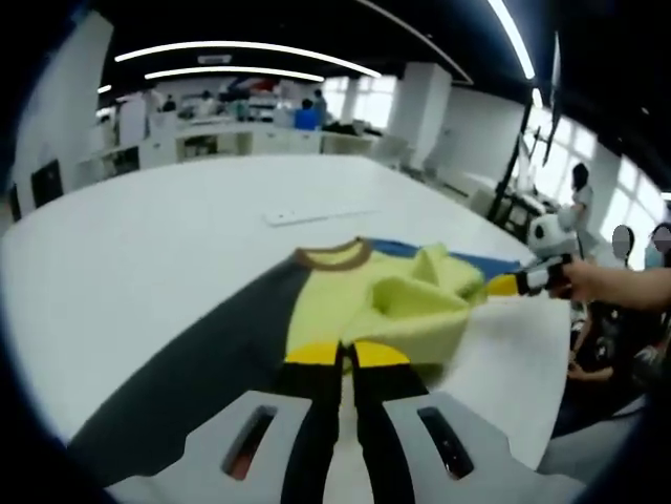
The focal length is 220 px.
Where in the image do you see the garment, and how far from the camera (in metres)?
(346, 305), 0.264 metres

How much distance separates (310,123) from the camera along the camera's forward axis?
2270 mm

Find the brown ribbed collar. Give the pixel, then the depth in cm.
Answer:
[333, 258], 34.3 cm

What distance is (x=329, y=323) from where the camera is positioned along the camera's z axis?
0.234 metres

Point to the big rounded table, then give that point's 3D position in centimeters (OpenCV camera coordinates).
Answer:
(157,240), at (-32.5, -1.0, 28.7)

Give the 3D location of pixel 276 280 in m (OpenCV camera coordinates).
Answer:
(-0.089, 0.045, 0.280)

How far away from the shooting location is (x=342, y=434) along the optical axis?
0.137m

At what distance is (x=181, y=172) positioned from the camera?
0.577 metres

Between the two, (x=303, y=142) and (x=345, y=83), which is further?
(x=345, y=83)

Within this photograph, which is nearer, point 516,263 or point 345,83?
point 516,263

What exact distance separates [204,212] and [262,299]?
274 millimetres

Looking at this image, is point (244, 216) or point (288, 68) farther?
point (288, 68)

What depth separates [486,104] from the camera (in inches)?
124.43

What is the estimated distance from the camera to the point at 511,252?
52.4cm

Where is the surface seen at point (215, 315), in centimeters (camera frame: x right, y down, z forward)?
(-14.5, 7.8, 21.3)

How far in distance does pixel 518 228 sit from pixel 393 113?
3.380 metres

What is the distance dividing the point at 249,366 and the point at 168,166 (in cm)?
85.9

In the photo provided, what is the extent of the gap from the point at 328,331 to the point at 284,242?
18.7 cm

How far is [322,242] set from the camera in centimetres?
38.2

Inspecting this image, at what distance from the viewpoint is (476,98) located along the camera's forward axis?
10.741ft
